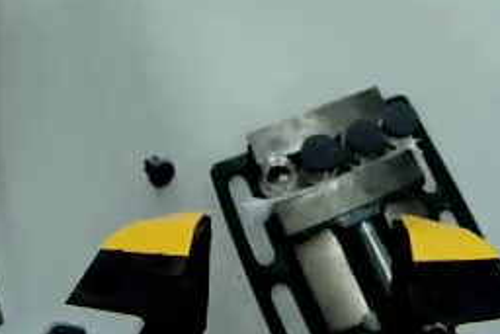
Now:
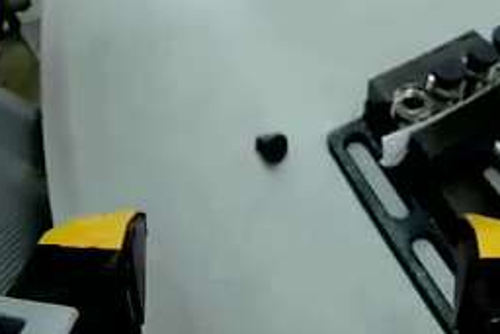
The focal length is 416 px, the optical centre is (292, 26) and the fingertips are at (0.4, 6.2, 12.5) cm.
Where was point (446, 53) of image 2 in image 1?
[328, 121]
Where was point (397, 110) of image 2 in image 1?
[262, 180]
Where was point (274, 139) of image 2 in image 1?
[161, 165]
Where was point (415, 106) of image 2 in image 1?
[283, 176]
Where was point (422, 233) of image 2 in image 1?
[284, 279]
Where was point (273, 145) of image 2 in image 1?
[160, 170]
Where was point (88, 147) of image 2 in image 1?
[8, 144]
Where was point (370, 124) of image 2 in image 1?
[249, 168]
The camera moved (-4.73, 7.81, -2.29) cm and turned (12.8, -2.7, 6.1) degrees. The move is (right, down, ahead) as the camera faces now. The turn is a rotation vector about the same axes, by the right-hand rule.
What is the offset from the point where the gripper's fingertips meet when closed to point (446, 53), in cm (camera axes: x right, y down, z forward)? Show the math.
Same point in image 1: (328, 121)
Lens distortion: small
Corrected for the turn = (328, 121) rotated by (-12.8, 2.7, -6.1) degrees = (368, 221)
Disparity in y = 221 − 53 = 168 px
Pixels from centre = 221 − 26 = 195 px
Depth = (focal length × move down − pixels from centre × move ahead) / disparity = (416 × 7.81 − 195 × (-2.29)) / 168 = (3248.96 − (-446.55)) / 168 = 3695.51 / 168 = 22.0 cm
Right of the camera ≈ 8.6 cm
Down from the camera ≈ 1.5 cm
Offset = (right, down, depth) − fingertips = (8.6, 1.5, 22.0) − (0.4, 6.2, 12.5) = (8.2, -4.7, 9.5) cm
Would the fingertips close on that exact spot? no
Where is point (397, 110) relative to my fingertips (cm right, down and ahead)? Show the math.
Same point in image 1: (262, 180)
Lens distortion: small
Corrected for the turn = (262, 180) rotated by (-12.8, 2.7, -6.1) degrees = (303, 298)
Disparity in y = 298 − 110 = 188 px
Pixels from centre = 298 − 26 = 272 px
Depth = (focal length × move down − pixels from centre × move ahead) / disparity = (416 × 7.81 − 272 × (-2.29)) / 188 = (3248.96 − (-622.88)) / 188 = 3871.84 / 188 = 20.6 cm
Right of the camera ≈ 5.4 cm
Down from the camera ≈ 4.3 cm
Offset = (right, down, depth) − fingertips = (5.4, 4.3, 20.6) − (0.4, 6.2, 12.5) = (5.0, -1.9, 8.1) cm
Would the fingertips close on that exact spot? no
